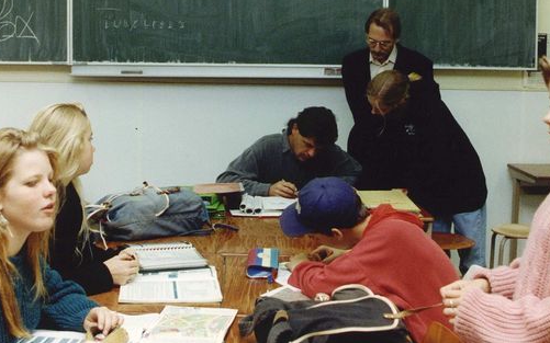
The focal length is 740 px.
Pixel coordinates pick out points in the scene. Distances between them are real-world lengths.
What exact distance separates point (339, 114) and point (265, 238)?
1857 mm

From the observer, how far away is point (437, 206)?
13.0 feet

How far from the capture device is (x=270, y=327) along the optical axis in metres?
1.68

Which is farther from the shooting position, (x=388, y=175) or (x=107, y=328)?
(x=388, y=175)

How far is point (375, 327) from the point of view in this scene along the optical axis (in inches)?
62.5

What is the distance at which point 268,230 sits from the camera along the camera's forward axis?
301 cm

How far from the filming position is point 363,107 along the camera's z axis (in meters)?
4.23

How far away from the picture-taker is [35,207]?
173 centimetres

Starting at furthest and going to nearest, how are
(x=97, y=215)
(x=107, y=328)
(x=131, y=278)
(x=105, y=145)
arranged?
1. (x=105, y=145)
2. (x=97, y=215)
3. (x=131, y=278)
4. (x=107, y=328)

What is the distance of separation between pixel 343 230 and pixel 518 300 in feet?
2.56

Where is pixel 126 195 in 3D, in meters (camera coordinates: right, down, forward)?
(-0.59, 0.10, 2.96)

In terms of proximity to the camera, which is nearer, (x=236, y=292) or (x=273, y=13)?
(x=236, y=292)

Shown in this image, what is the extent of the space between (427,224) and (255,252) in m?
1.22

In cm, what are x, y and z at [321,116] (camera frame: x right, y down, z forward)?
(23, -27, 365)

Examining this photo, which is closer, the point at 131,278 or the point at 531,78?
the point at 131,278

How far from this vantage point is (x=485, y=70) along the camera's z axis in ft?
14.9

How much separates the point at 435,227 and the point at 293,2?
1.57 metres

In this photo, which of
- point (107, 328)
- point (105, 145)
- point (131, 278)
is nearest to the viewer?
point (107, 328)

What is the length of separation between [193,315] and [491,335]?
30.9 inches

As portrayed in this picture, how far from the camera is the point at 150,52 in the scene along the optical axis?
446cm

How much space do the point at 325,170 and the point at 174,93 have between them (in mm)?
1208

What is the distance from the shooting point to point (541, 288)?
1.50 metres

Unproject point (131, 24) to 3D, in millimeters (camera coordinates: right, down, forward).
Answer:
(-869, -889, 4446)
